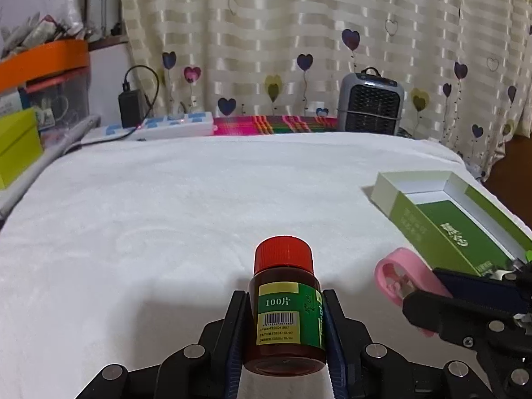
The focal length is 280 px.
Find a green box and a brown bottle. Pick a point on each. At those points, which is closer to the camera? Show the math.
Green box: pixel (455, 228), depth: about 28.1 cm
Brown bottle: pixel (286, 336), depth: about 8.5 cm
Comparison: 8.5 < 28.1
Answer: brown bottle
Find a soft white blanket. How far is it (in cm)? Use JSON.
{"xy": [129, 247], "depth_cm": 21.8}
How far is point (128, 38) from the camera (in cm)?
48.2
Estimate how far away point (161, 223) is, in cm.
24.6
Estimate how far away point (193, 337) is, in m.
0.166
